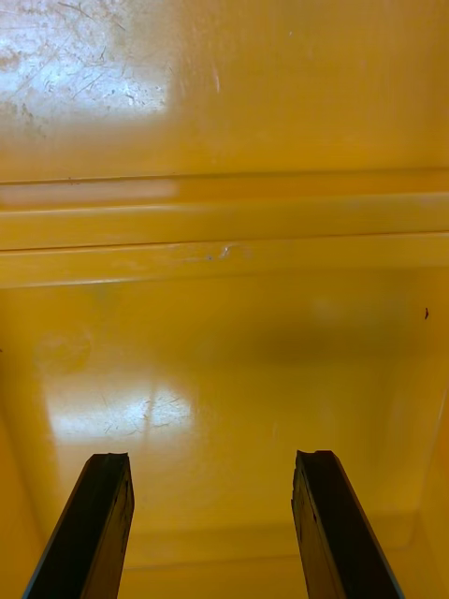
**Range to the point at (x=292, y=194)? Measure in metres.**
around 0.149 metres

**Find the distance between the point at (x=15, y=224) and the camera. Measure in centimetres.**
around 13.8 centimetres

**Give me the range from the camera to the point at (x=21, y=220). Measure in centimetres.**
around 13.7 centimetres

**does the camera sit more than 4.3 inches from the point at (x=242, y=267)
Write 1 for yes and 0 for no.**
1

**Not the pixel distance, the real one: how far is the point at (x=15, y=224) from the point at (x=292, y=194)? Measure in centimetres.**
around 10.8 centimetres

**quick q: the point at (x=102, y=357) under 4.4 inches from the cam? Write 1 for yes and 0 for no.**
0

